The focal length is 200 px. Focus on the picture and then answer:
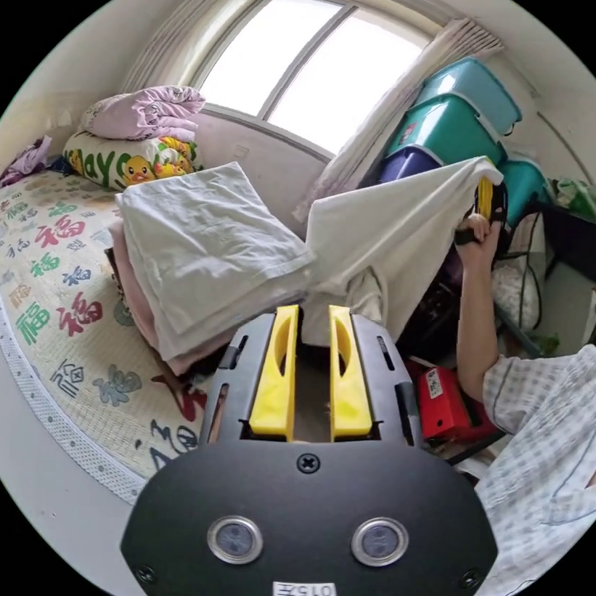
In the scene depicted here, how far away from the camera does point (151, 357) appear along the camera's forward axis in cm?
30.5

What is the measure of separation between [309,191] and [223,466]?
117.8cm

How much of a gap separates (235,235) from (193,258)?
8.0 centimetres

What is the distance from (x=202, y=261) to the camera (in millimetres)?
293

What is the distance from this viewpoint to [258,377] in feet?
0.252

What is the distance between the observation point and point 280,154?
0.966 metres

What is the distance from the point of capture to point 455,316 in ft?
1.987

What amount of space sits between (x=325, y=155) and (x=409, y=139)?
0.532m

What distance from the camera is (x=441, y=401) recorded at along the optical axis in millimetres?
444

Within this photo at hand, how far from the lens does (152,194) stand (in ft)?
0.960

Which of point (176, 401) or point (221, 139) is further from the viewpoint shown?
point (221, 139)

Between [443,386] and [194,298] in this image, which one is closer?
[194,298]

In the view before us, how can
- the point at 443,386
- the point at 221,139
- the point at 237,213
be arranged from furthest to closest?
the point at 221,139 → the point at 443,386 → the point at 237,213

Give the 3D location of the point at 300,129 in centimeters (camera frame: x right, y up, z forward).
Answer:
(-0.2, 103.0, 100.1)

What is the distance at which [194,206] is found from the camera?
0.320 metres

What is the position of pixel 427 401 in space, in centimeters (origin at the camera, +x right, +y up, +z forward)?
(38.9, -31.5, 49.0)

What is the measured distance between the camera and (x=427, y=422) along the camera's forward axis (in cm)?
43.5

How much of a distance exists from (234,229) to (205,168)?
1.041 metres

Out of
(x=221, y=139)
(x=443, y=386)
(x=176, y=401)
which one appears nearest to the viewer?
(x=176, y=401)

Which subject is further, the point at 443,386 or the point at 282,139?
the point at 282,139

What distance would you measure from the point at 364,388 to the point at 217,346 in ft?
1.034

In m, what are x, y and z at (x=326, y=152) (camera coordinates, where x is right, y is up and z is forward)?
(0.146, 0.827, 0.984)

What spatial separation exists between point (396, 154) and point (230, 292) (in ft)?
2.679
